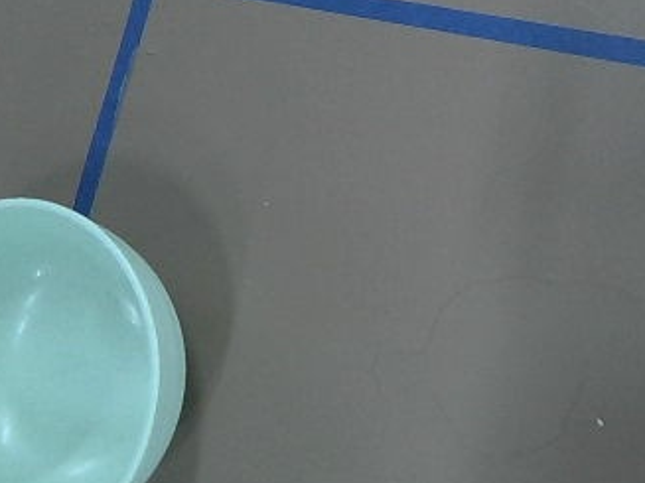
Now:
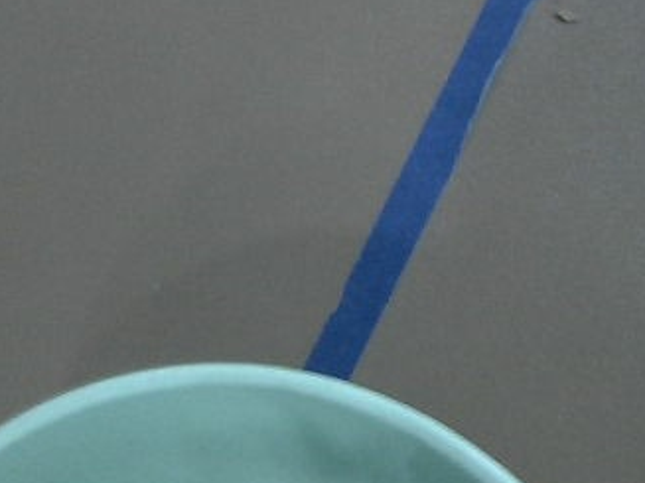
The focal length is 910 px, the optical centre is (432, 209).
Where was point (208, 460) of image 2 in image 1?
[19, 280]
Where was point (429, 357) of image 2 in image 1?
[113, 220]
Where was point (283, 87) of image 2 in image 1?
[39, 112]
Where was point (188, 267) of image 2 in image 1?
hidden
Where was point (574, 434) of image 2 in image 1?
[176, 239]
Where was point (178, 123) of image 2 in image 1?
out of view
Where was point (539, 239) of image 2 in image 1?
[151, 156]
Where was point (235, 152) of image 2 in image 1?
[23, 147]
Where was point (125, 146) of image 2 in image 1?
out of view
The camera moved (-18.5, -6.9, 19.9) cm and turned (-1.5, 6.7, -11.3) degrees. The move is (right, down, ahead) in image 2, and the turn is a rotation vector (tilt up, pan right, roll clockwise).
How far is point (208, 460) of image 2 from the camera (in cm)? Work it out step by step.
Match in image 1: (19, 280)
Lens distortion: small
Without the rotation = (19, 280) rotated by (1.5, -6.7, 11.3) degrees = (-120, 162)
Shift in x = -120 - 208 = -328 px
Pixels from centre = -120 - 432 = -552 px
Depth = (focal length · move right - pixels from centre · move ahead) / shift = (910 · (-18.5) - (-552) · 19.9) / (-328) = (-16835 - (-10984.8)) / (-328) = -5850.2 / (-328) = 17.8 cm
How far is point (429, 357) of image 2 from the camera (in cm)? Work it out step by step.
Match in image 1: (113, 220)
Lens distortion: small
Without the rotation = (113, 220) rotated by (1.5, -6.7, 11.3) degrees = (-5, 120)
Shift in x = -5 - 429 = -434 px
Pixels from centre = -5 - 432 = -437 px
Depth = (focal length · move right - pixels from centre · move ahead) / shift = (910 · (-18.5) - (-437) · 19.9) / (-434) = (-16835 - (-8696.3)) / (-434) = -8138.7 / (-434) = 18.8 cm
